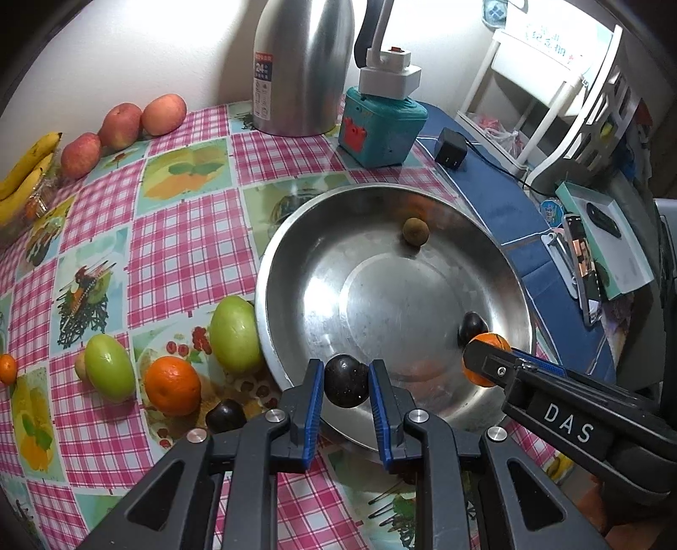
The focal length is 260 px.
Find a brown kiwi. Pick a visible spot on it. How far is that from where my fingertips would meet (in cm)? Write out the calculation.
Where the fingertips would meet: at (342, 365), depth ≈ 13.1 cm
Brown kiwi: at (416, 231), depth ≈ 22.8 cm
Ahead = object depth − fingertip depth = 22.8 − 13.1 = 9.7 cm
Right of the fingertips ≈ 6.8 cm
Down from the fingertips ≈ -9.6 cm
Distance = √(ahead² + right² + down²) = √(9.7² + 6.8² + (-9.6)²) = 15.2 cm
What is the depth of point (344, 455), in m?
0.154
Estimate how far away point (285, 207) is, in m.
0.234
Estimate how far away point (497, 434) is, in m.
0.065
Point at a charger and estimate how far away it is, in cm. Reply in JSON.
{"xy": [451, 148], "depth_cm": 29.7}
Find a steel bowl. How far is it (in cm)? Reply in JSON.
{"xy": [496, 252], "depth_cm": 22.3}
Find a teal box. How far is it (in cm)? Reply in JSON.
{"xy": [381, 131], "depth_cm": 23.3}
